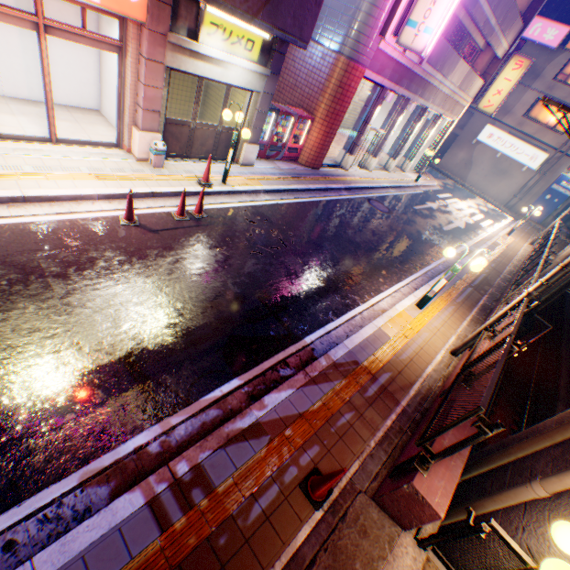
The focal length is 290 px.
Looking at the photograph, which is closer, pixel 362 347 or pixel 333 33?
pixel 362 347

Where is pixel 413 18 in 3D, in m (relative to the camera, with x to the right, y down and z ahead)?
(4.98, -10.28, 11.46)

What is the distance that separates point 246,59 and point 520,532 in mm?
12223

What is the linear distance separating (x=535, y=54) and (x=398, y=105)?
66.0 ft

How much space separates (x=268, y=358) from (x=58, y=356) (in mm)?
3386

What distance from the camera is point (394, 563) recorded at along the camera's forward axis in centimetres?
368

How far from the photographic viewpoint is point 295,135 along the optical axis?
44.4ft

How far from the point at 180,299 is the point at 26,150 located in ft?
18.5

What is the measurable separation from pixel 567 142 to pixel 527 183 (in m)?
3.93

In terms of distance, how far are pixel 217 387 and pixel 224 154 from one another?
9082 millimetres

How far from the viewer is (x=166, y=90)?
27.0 feet

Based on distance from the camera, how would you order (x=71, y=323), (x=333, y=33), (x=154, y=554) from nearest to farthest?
(x=154, y=554) → (x=71, y=323) → (x=333, y=33)

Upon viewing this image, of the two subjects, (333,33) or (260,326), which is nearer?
(260,326)

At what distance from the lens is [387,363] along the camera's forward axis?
665 centimetres

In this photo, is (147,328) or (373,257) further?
(373,257)

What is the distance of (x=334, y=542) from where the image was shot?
373 centimetres

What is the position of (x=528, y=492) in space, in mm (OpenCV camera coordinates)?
(3349, 2857, 4028)

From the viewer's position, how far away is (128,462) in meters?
3.75

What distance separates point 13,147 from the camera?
277 inches

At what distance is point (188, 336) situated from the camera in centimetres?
543

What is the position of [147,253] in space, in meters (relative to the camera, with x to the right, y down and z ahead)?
(-3.08, -0.71, 6.59)

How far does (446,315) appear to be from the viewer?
9.28 metres

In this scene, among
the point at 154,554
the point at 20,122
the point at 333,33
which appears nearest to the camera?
the point at 154,554
